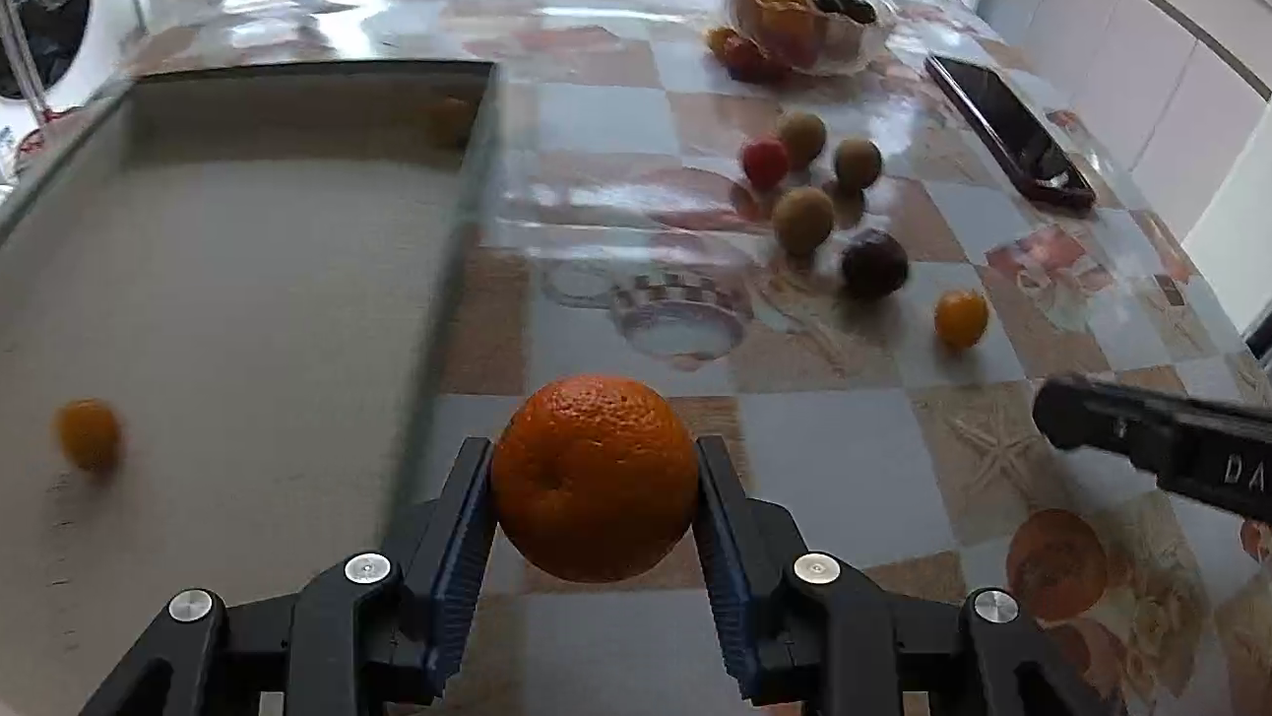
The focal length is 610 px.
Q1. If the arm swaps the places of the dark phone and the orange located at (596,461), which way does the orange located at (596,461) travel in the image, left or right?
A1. Right.

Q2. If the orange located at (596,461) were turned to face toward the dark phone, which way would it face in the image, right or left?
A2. Right.

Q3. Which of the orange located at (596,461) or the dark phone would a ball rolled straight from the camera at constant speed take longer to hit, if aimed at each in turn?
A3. The dark phone.

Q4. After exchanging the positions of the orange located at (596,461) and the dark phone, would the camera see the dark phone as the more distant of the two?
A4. No.

